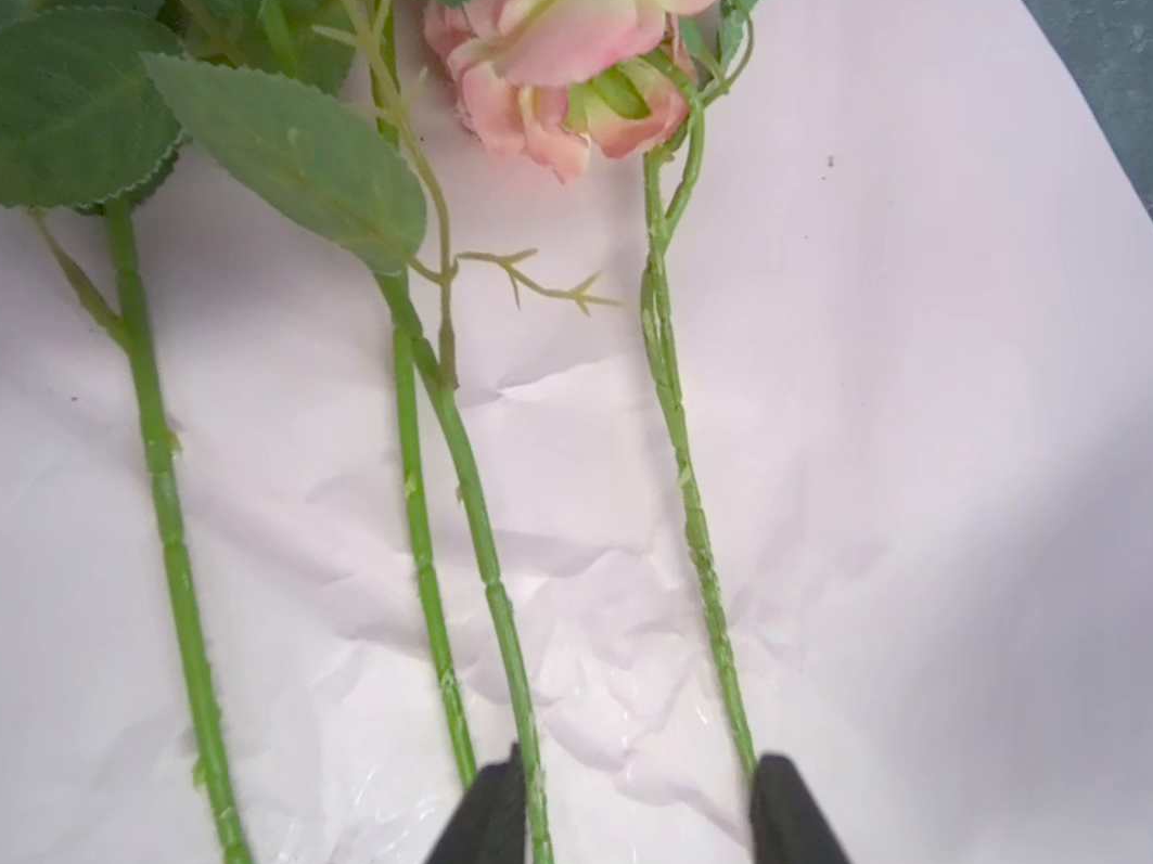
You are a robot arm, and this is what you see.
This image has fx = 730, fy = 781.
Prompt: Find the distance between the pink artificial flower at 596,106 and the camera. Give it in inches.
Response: 6.7 inches

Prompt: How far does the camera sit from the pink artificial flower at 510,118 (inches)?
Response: 6.5 inches

